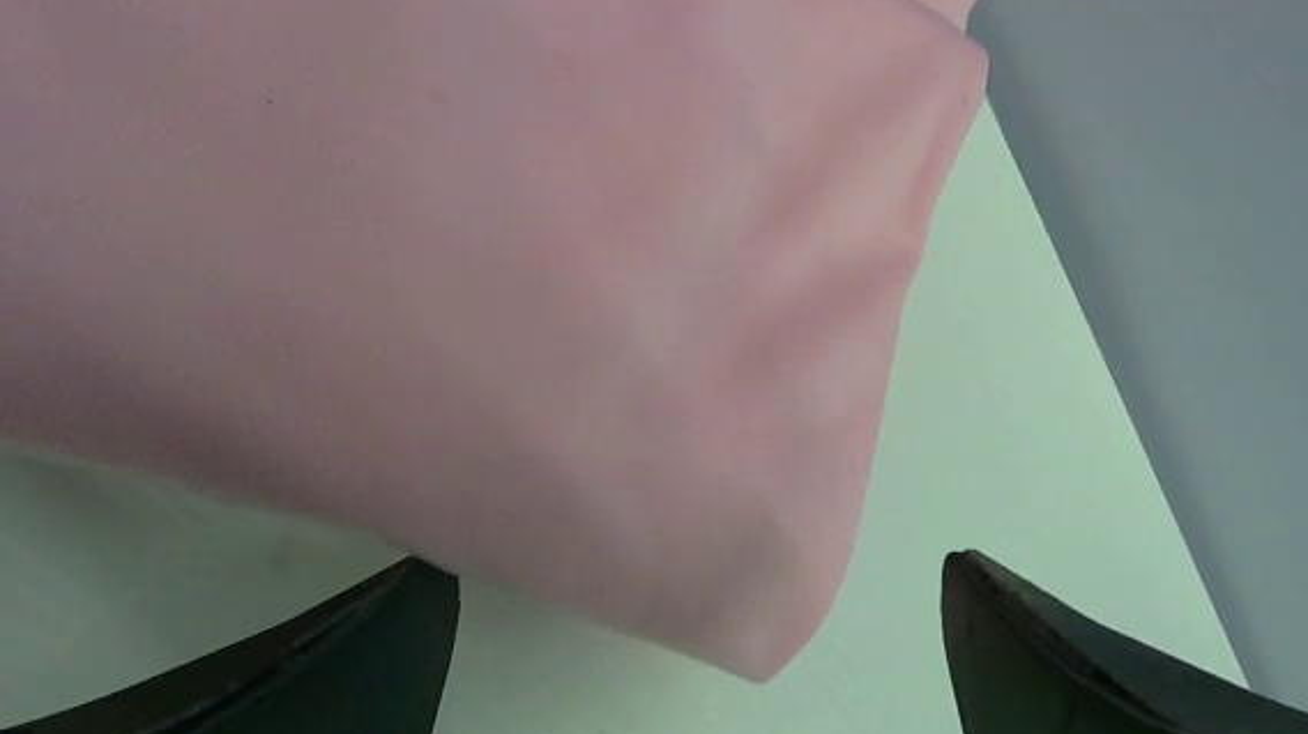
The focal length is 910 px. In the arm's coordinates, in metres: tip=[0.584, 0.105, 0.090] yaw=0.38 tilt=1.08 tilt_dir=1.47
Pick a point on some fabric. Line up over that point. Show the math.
Fabric: pixel (484, 233)
Going straight down, the gripper lands at: (517, 542)
Error right in the image ≈ -0.010 m
Error up in the image ≈ 0.066 m
Image right, in the arm's axes = (cos(yaw), sin(yaw)) = (cos(0.38), sin(0.38)) = (0.929, 0.371)
Image up, in the arm's axes = (-sin(yaw), cos(yaw)) = (-0.371, 0.929)
Move = error right × image right + error up × image up = -0.010 × (0.929, 0.371) + 0.066 × (-0.371, 0.929) = (-0.034, 0.058) m
Target = tip + move = (0.584, 0.105) + (-0.034, 0.058) = (0.550, 0.163) m
Distance to move = √((-0.034)² + 0.058²) = 0.067 m
Lined up before moving (within 0.02 m)? 0.067 ≥ 0.02, so no
